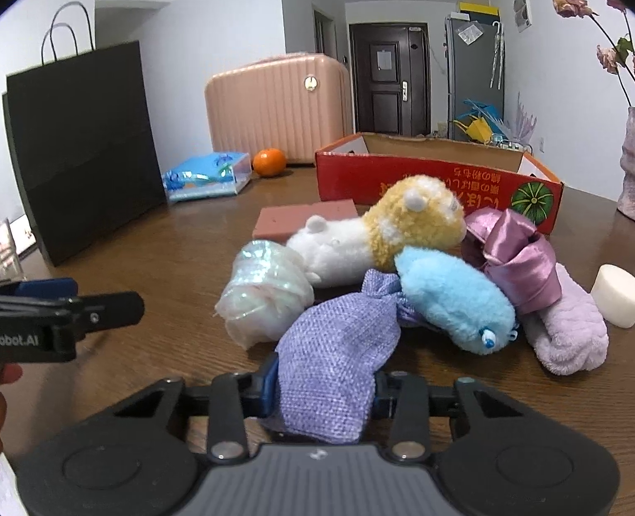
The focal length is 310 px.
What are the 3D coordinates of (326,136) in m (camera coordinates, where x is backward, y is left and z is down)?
(-0.581, -0.016, -0.242)

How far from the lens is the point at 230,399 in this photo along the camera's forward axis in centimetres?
7.6

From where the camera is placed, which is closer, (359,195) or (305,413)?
(305,413)

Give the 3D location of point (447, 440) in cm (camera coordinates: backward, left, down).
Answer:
(-11.7, -6.1, 8.4)

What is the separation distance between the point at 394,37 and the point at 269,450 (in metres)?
5.111

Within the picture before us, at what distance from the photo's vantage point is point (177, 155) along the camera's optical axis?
3318 mm

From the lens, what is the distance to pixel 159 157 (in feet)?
11.201

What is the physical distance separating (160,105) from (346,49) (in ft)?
9.116

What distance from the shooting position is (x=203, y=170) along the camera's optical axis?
494 millimetres

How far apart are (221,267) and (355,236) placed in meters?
0.146

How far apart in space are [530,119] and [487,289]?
7.409ft

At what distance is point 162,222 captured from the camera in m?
0.439

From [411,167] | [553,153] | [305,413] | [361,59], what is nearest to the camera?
[305,413]

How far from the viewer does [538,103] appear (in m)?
1.445

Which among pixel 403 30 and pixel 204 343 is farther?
pixel 403 30

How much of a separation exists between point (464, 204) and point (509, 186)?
6.4 centimetres

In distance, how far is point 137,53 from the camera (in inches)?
15.32

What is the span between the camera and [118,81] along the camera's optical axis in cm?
37.8

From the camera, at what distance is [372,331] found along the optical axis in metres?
0.126

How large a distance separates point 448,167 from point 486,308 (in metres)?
0.246

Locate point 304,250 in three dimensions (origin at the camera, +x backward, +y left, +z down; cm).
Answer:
(-21.3, 0.9, -0.5)

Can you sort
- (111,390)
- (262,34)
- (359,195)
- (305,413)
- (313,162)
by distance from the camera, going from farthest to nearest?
(262,34) → (313,162) → (359,195) → (111,390) → (305,413)
